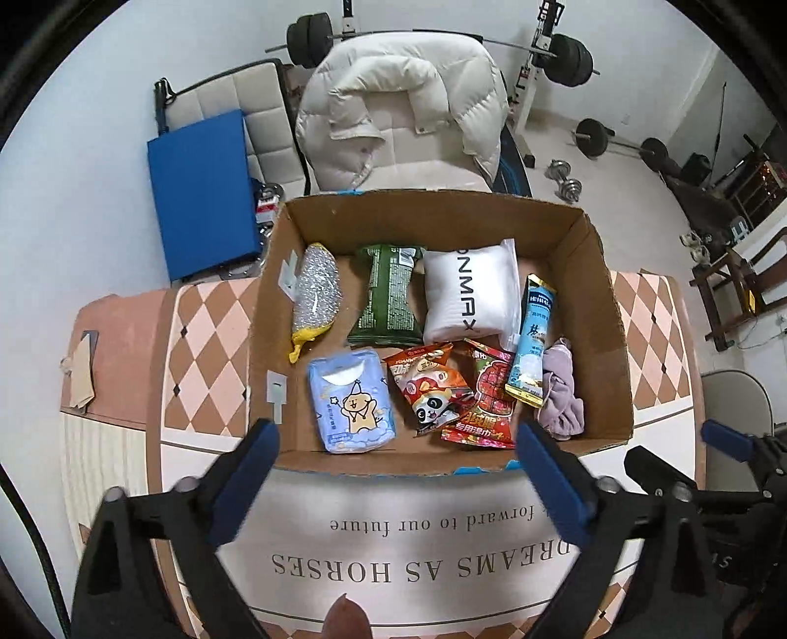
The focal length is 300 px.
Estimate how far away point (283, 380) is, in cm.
28.8
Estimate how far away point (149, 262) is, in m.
0.61
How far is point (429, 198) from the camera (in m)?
0.28
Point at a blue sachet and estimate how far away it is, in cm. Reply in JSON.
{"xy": [531, 354], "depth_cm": 28.2}
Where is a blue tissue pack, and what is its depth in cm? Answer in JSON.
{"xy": [352, 406], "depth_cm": 28.6}
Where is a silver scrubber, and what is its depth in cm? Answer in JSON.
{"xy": [317, 290], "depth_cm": 31.5}
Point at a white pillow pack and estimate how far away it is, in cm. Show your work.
Pixel: (470, 295)
Opposite edges: (471, 338), (472, 250)
Size in the image = sqrt((472 - 471)^2 + (338 - 250)^2) = 88 px
Physical size: about 9.3 cm
Depth = focal length * physical size / size in the image = 300 * 9.3 / 88 = 31.7 cm
